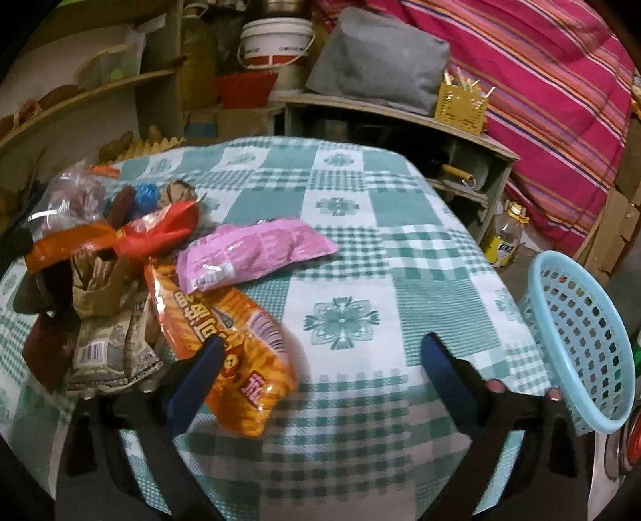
- how much farther the surface at <518, 162> is than the surface at <174, 354> (meters): 0.666
- how much farther the surface at <223, 189> is than the surface at <468, 266> (meters): 0.083
- how much farther the surface at <252, 281> is than the surface at <287, 331> (meters): 0.029
- d(the surface at <174, 354>, the surface at <468, 266>) (meters): 0.257
- the surface at <190, 388> camera depth (meters): 0.074
- point-to-point distance the surface at <287, 331>–the surface at <190, 388> (meters): 0.084
- real distance the surface at <252, 281> to the surface at <518, 162> (meters): 1.238
